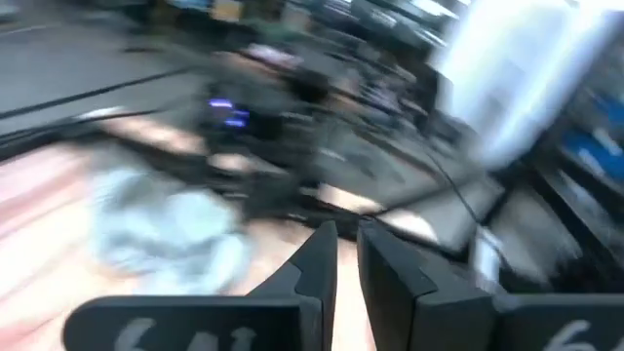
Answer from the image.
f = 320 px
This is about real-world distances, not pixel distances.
| distance between the point at column 47, row 215 and the point at column 540, row 170 | 683mm |
| proximity winner the point at column 405, row 262 vs the point at column 508, row 214 | the point at column 405, row 262 |
| camera-nearest of the point at column 583, row 252 and the point at column 47, row 215 | the point at column 47, row 215 |
| measured distance the point at column 405, row 262 to the point at column 508, row 214 | 525mm |
